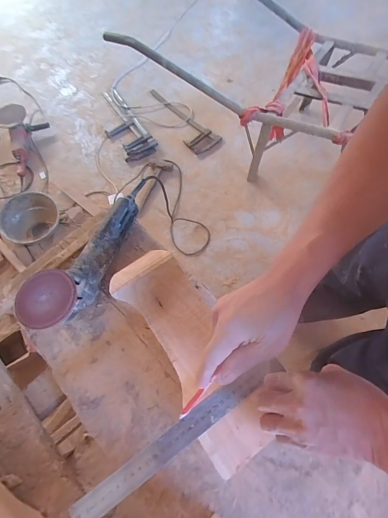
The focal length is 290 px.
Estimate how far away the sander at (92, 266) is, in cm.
53.8
